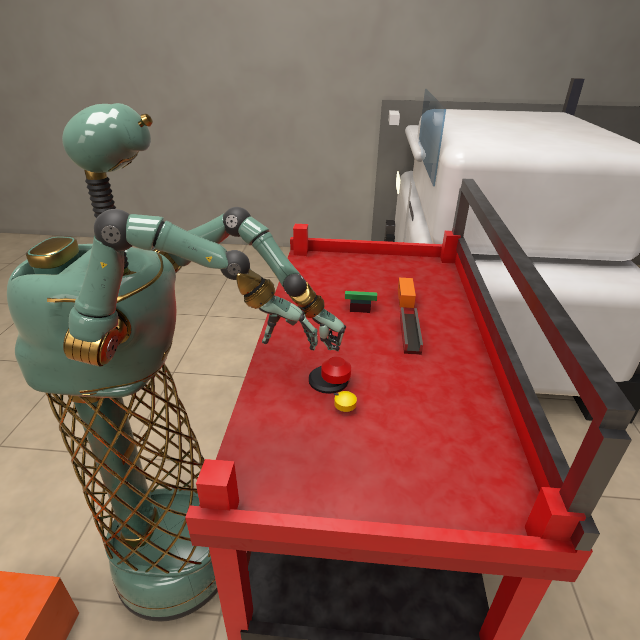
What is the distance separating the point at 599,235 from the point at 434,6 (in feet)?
6.69

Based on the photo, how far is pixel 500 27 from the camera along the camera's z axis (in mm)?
3044

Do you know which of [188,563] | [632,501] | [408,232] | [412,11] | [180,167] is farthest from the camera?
[180,167]

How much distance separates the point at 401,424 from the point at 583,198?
1.44 metres

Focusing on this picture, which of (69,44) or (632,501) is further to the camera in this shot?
(69,44)

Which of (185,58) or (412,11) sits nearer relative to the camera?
(412,11)

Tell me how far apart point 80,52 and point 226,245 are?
174.9 cm

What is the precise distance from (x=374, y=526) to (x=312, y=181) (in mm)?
3252

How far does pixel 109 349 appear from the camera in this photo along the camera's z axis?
86.5 cm

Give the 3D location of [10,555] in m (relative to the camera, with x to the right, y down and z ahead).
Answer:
(-1.127, 0.857, 1.658)

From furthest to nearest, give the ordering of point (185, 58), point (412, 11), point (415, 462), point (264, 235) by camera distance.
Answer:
point (185, 58)
point (412, 11)
point (264, 235)
point (415, 462)

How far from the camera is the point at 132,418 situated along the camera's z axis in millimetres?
2245

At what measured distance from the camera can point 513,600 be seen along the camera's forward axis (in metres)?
0.93

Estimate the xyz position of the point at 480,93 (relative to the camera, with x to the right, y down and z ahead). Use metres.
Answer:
(1.150, -1.622, 3.262)

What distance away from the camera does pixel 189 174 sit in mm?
3768

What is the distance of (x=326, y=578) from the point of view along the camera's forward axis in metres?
1.23

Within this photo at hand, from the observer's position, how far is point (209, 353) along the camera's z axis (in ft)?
8.86

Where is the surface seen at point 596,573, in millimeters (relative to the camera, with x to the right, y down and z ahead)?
(991, 908, 1632)

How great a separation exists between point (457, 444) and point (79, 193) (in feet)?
13.13

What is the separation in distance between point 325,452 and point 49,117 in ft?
12.72

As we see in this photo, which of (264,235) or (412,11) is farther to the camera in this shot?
(412,11)

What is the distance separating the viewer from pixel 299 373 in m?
1.27

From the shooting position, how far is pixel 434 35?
3.10 metres
